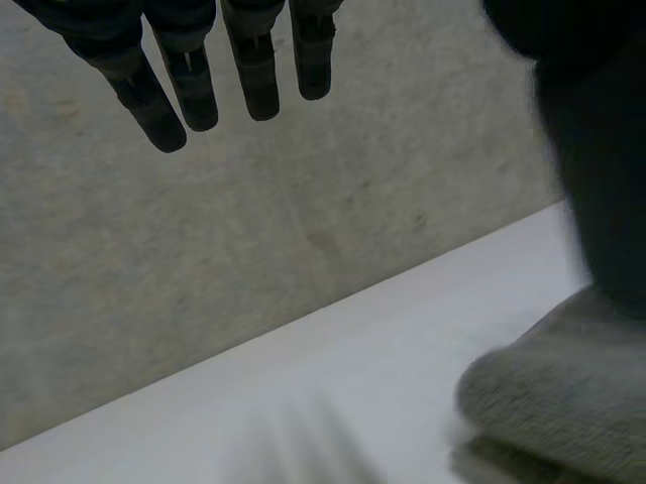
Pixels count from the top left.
I need to know: is the spot at pixel (x=157, y=265) over 1000 mm from the camera? (yes/no)
no
In this photo, does the spot at pixel (x=369, y=234) lie less than 400 mm from the point the shot was taken from? (yes/no)
no
Can you tell how far the spot at pixel (x=200, y=363) is from the camera, in mm? Use a full sentence.
Along the camera's viewing axis, the spot at pixel (x=200, y=363) is 608 mm out.
The spot at pixel (x=164, y=415) vs the spot at pixel (x=544, y=251): is the first one farther from the camera? (yes/no)
no
depth of the spot at pixel (x=59, y=449)
Measure in mm. Use a full sentence.
The spot at pixel (x=59, y=449) is at a depth of 474 mm.
